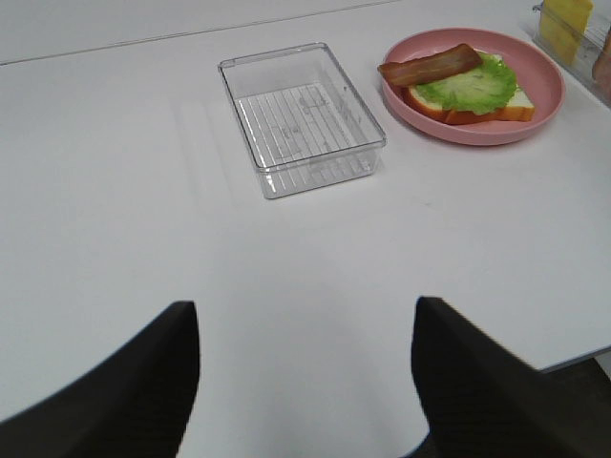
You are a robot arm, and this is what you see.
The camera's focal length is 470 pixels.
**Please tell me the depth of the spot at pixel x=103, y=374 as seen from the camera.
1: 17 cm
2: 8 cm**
2

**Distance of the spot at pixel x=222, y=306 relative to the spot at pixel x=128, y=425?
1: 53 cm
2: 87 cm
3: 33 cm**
3

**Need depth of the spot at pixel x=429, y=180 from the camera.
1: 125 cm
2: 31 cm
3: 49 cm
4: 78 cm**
3

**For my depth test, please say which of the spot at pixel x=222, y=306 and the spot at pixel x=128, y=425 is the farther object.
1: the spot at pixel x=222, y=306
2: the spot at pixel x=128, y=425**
1

